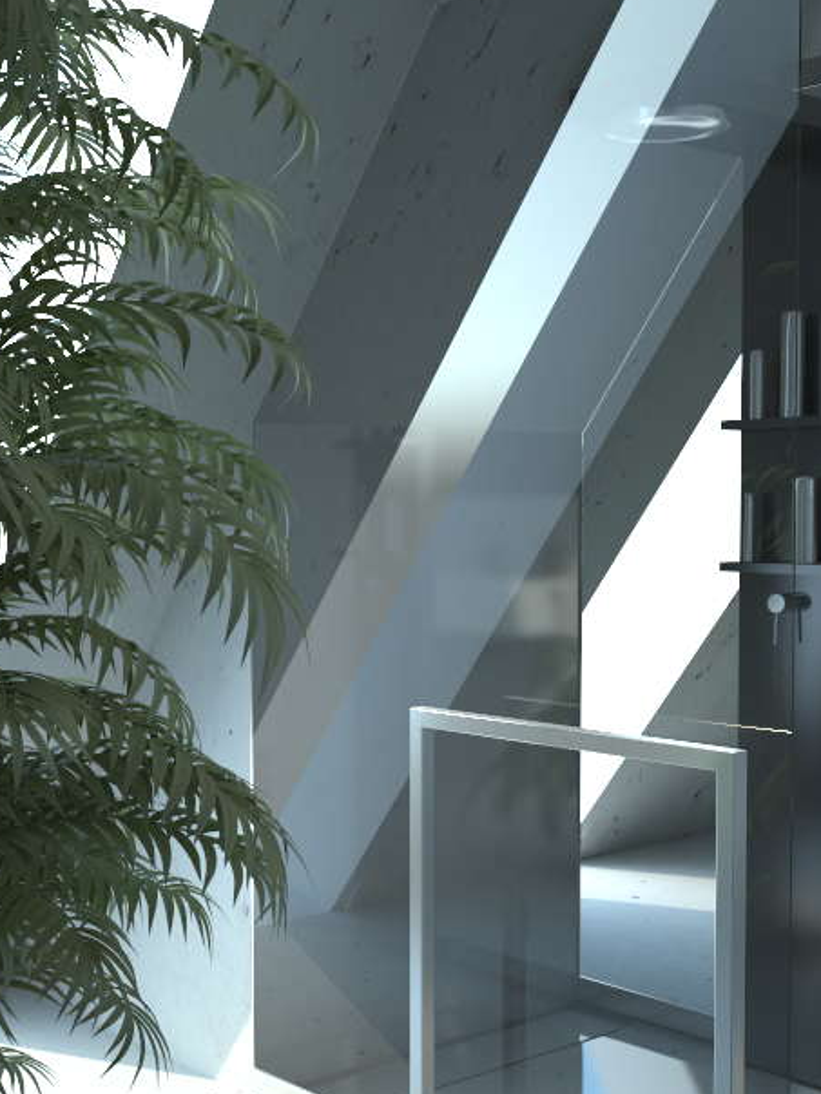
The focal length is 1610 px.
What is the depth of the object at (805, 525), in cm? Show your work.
Edges: (807, 476), (807, 564)
Physical size ≈ 17.8 cm
Size in pixels = 564 - 476 = 88 px
Distance = focal length · physical size / size in pixels = 1610 · 17.8 / 88 = 325.7 cm
